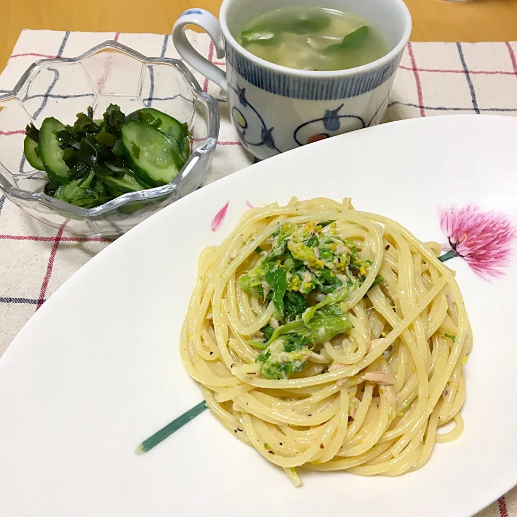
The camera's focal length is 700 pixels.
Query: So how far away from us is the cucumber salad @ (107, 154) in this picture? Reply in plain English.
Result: From where the picture was taken, the cucumber salad @ (107, 154) is about 0.390 m away.
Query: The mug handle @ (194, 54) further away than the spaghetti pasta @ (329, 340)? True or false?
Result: true
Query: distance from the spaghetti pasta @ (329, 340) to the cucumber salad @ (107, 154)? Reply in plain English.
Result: Measured point to point, the spaghetti pasta @ (329, 340) and the cucumber salad @ (107, 154) are 0.167 m apart.
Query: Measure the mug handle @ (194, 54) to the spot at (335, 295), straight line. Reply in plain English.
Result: A straight line from the mug handle @ (194, 54) to the spot at (335, 295) would be 0.187 m long.
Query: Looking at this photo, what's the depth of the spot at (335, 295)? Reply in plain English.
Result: The depth of the spot at (335, 295) is 0.318 m.
